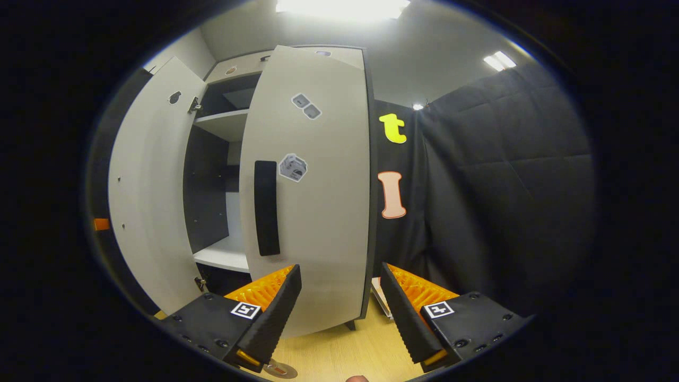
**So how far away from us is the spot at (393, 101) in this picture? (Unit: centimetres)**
110.6 centimetres

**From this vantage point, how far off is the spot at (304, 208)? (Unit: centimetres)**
31.7 centimetres

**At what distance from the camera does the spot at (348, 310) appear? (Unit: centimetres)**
37.3 centimetres

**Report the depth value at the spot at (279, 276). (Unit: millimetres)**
123 millimetres

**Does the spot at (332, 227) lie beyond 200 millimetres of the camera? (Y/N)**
Y

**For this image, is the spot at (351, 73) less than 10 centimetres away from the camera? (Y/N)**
N

